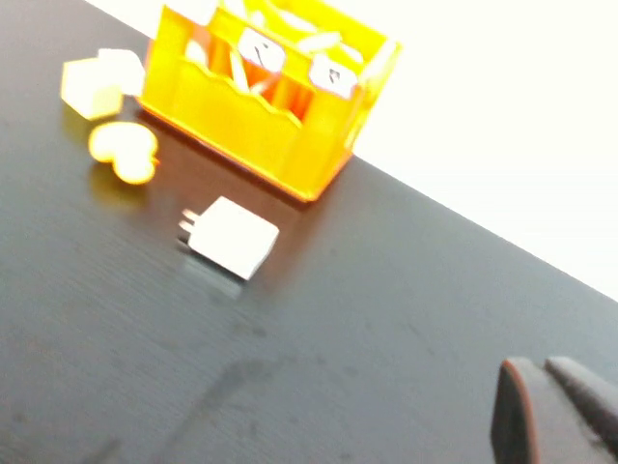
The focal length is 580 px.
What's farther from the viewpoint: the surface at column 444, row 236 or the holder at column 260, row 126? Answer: The surface at column 444, row 236.
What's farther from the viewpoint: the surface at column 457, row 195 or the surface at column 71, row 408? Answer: The surface at column 457, row 195.
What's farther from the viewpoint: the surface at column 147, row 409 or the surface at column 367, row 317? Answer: The surface at column 367, row 317.
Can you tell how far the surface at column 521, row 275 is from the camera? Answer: The depth is 60.8 cm.
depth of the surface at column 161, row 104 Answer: Maybe 56.3 cm.
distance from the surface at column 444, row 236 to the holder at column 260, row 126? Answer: 22.4 cm or so.
